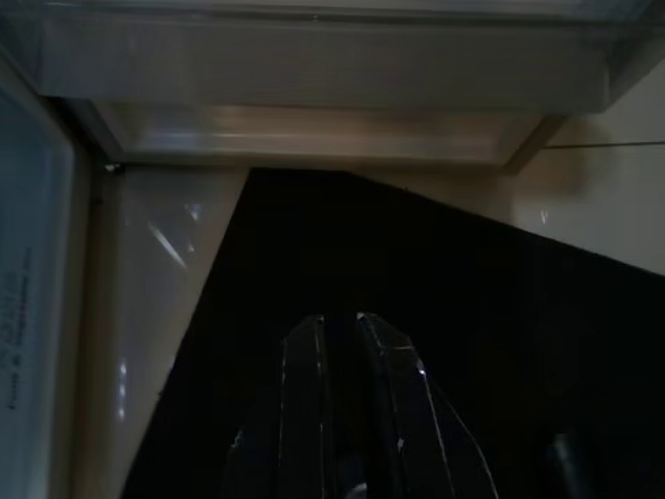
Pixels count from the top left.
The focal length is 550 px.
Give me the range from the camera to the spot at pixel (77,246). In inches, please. 25.5 inches.
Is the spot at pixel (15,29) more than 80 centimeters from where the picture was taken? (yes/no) No.
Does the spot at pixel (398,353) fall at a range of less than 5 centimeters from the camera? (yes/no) No.
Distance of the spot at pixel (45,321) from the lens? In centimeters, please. 59.5 centimeters.
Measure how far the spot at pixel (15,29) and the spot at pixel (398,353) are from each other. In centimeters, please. 41.8 centimeters.
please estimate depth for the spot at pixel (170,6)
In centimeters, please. 38.5 centimeters.
